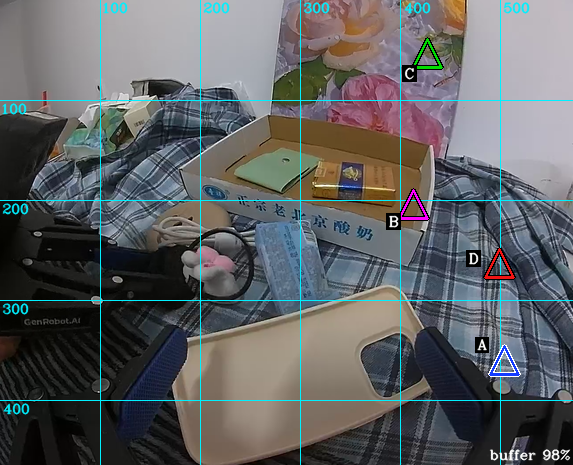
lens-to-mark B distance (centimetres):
26.9
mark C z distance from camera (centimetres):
27.7
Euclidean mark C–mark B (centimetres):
22.6
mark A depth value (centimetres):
12.5
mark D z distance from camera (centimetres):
18.5
